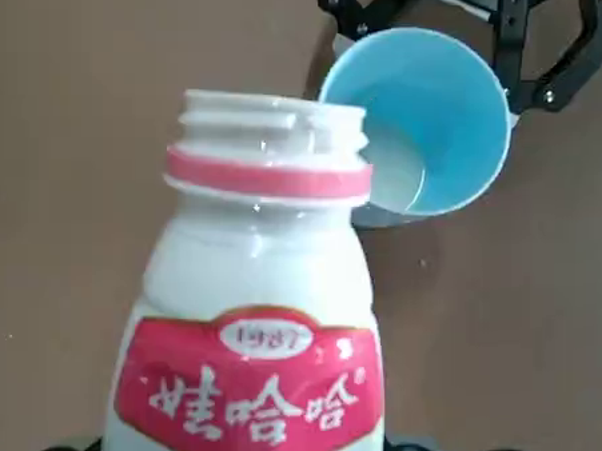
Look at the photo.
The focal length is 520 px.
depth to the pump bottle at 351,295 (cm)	Not in frame.
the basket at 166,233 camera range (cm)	Not in this picture.
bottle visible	Yes.
